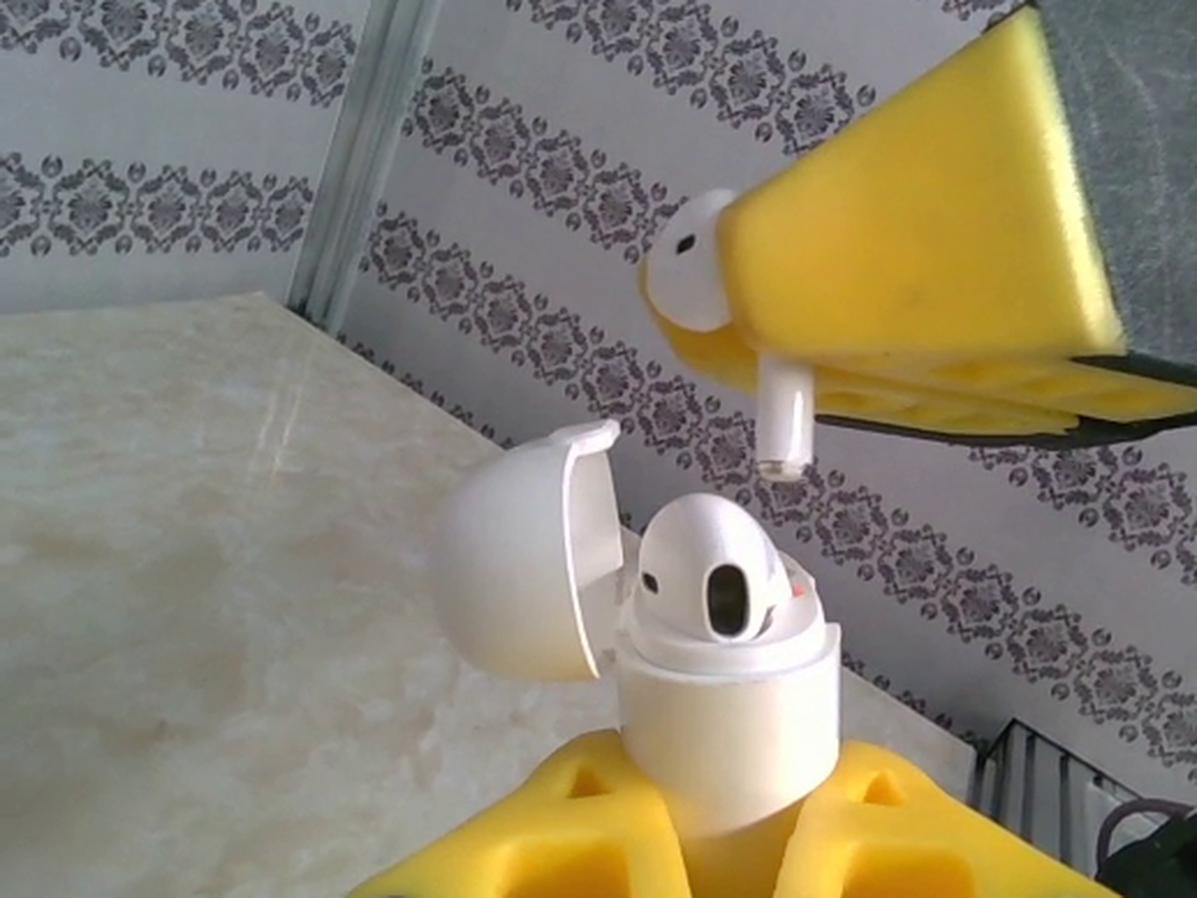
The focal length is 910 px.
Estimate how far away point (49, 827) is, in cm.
33.4
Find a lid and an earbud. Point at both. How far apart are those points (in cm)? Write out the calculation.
Lid: at (526, 547), depth ≈ 7.6 cm
Earbud: at (711, 575), depth ≈ 7.8 cm
Difference across the image ≈ 1.6 cm
Depth difference = 7.8 - 7.6 = 0.2 cm
Distance = √(difference across the image² + depth difference²) = √(1.6² + 0.2²) = 1.6 cm
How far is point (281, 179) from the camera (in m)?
0.76
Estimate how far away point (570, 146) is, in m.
0.75
